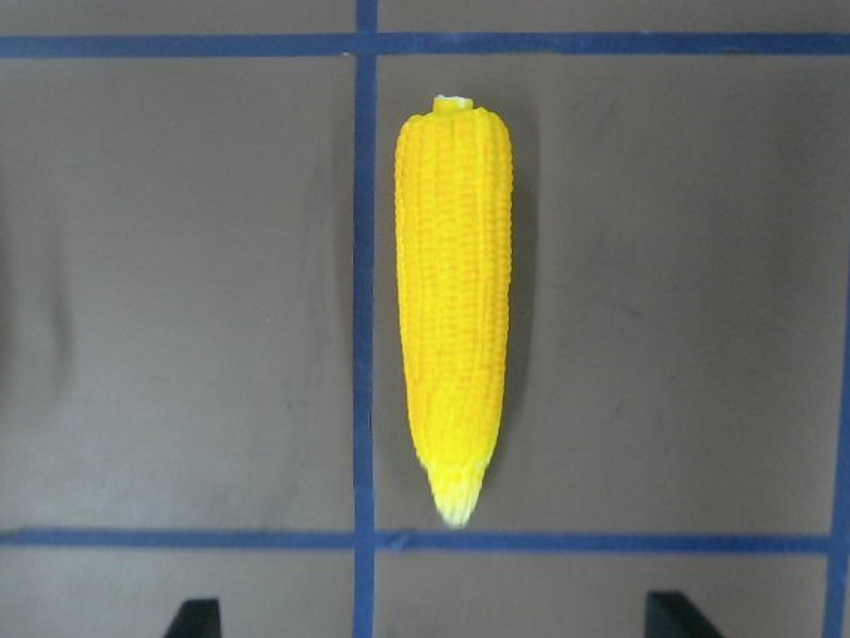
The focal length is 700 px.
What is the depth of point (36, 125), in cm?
32.6
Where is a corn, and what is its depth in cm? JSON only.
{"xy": [454, 301], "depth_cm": 28.7}
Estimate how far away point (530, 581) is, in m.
0.35
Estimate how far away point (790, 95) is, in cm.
31.7
